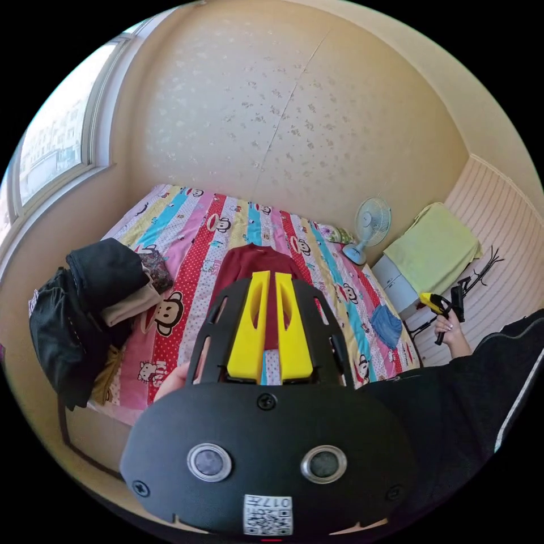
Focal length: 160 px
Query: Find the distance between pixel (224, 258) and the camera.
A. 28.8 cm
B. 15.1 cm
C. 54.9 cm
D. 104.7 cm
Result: D
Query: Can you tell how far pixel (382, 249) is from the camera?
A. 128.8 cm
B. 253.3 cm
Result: B
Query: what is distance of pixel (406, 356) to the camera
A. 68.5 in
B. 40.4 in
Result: B
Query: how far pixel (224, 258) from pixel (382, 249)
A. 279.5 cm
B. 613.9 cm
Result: A
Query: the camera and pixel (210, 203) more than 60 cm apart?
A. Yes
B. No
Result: A
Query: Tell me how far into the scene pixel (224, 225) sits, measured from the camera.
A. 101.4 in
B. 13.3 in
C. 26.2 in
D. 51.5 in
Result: D
